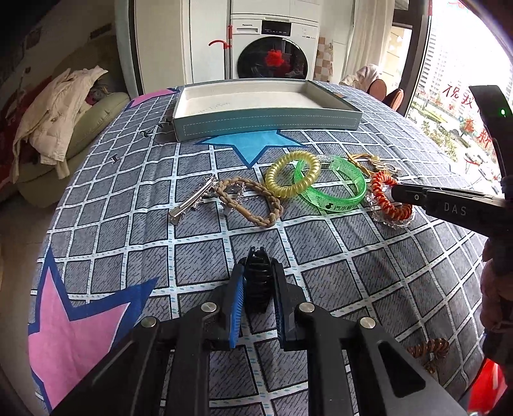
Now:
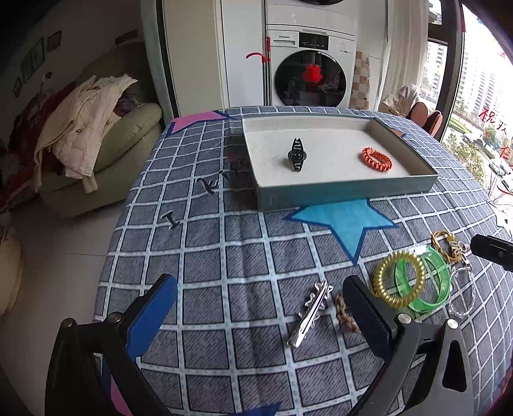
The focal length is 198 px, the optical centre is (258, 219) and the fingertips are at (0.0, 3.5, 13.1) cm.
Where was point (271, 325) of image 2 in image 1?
[163, 209]
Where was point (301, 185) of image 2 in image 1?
[209, 114]
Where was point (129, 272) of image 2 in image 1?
[78, 196]
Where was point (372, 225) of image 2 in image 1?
[276, 144]
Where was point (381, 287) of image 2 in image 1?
[272, 180]
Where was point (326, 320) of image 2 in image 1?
[211, 205]
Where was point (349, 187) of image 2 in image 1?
[255, 116]
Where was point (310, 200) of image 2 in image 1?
[220, 129]
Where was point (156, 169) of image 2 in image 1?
[112, 131]
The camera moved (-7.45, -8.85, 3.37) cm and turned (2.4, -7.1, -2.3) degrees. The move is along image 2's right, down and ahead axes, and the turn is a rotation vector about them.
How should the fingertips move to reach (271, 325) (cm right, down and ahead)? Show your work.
In image 1: (163, 209)
Lens distortion: too large to triangulate
Estimated depth ≈ 13.9 cm
Right of the camera ≈ 1.0 cm
Down from the camera ≈ 8.4 cm
From the fingertips = (right, down, depth) − fingertips = (1.0, 8.4, 13.9) − (0.0, 3.5, 13.1) = (1.0, 4.9, 0.8) cm
If I closed now, would that point be between the fingertips? no
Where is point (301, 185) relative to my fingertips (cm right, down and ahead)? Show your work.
In image 1: (209, 114)
Lens distortion: too large to triangulate
Estimated depth ≈ 19.3 cm
Right of the camera = (x − centre x) × depth / focal length = (301 − 258) × 19.3 / 198 = 4.2 cm
Down from the camera = (y − centre y) × depth / focal length = (185 − 219) × 19.3 / 198 = -3.3 cm
From the fingertips = (right, down, depth) − fingertips = (4.2, -3.3, 19.3) − (0.0, 3.5, 13.1) = (4.2, -6.8, 6.2) cm
If I closed now, would that point be between the fingertips? no
